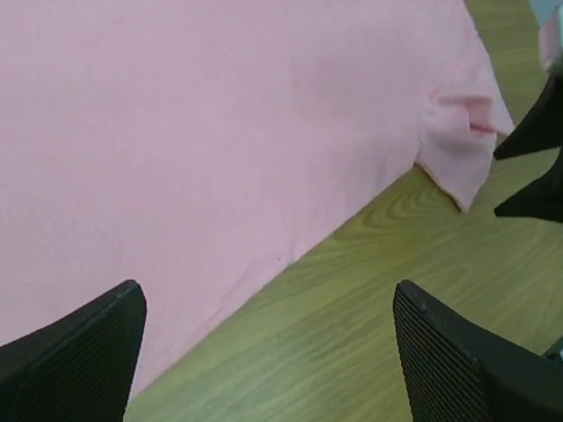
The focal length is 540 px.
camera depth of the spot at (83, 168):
32 centimetres
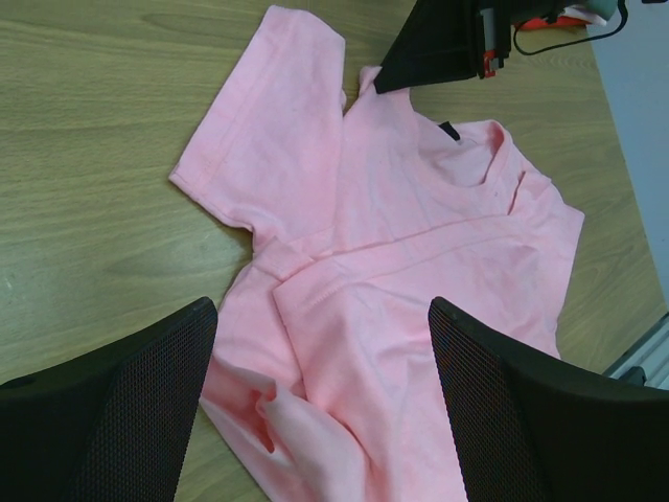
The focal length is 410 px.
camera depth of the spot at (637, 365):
55 centimetres
